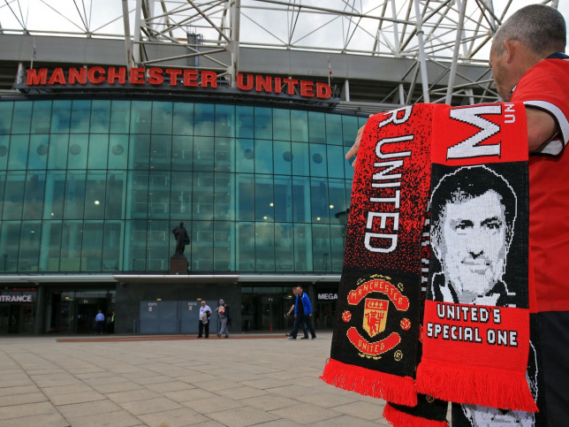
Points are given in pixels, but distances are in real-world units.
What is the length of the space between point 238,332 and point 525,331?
81.1 feet

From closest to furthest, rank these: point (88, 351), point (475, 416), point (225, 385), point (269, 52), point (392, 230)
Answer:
point (475, 416) < point (392, 230) < point (225, 385) < point (88, 351) < point (269, 52)

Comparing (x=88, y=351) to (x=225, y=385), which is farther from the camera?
(x=88, y=351)

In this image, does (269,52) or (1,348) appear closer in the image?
(1,348)

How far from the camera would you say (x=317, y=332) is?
22877mm

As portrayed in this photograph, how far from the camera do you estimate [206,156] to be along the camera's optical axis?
27.1 metres

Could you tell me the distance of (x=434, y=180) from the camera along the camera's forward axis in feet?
4.68

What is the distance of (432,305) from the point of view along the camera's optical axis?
1.36 m

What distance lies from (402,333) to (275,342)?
13.5 meters

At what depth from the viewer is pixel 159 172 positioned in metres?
26.4

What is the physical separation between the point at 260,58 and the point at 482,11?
1540 cm

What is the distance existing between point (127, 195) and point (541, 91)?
26645 millimetres

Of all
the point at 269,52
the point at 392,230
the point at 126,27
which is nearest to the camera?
the point at 392,230

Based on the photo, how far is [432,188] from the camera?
143cm

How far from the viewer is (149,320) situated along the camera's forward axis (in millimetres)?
24996

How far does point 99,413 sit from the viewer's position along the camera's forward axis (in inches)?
168

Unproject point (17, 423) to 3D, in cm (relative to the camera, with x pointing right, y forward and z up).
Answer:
(-248, 401, -194)

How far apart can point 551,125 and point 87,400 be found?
5355 millimetres

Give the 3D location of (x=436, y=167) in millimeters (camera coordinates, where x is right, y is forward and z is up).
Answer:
(508, 1423, 154)

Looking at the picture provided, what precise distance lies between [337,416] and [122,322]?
23.5 m

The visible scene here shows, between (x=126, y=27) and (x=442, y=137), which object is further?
(x=126, y=27)

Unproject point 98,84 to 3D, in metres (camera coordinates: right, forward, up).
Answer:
(-11.53, 26.74, 8.00)

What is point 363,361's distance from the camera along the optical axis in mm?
1548
